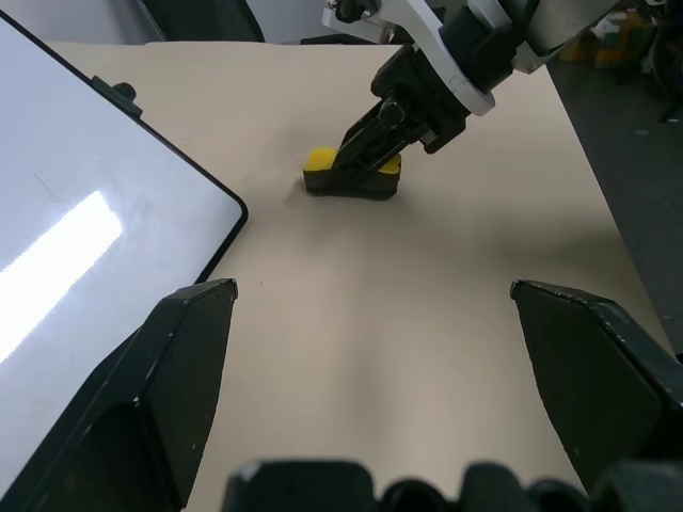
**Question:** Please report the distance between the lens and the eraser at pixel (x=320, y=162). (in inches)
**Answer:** 13

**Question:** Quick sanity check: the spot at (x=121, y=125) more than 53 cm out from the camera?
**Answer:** no

